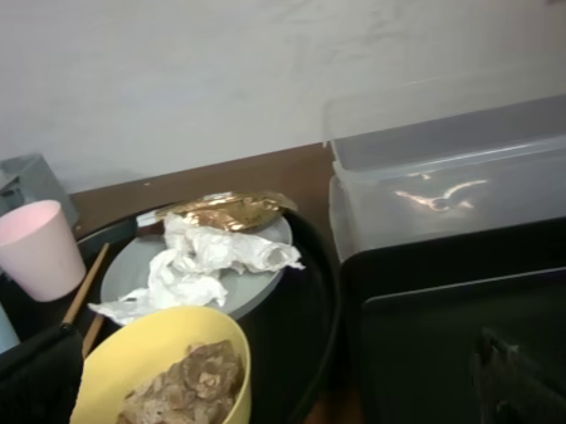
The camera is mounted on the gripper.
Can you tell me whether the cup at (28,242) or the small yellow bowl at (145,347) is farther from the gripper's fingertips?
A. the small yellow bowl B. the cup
B
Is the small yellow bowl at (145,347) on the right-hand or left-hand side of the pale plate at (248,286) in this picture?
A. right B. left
B
